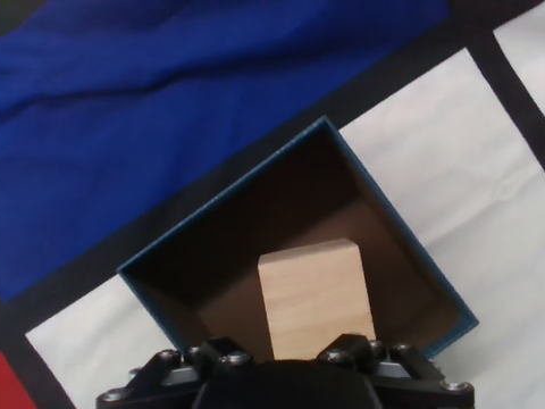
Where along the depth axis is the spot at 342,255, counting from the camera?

Roughly 298 mm

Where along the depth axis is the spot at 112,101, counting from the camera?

Roughly 357 mm

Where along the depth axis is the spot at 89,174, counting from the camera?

Roughly 359 mm

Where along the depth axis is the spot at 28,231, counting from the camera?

Roughly 360 mm

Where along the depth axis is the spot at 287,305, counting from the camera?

Roughly 299 mm

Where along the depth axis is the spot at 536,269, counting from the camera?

Roughly 355 mm

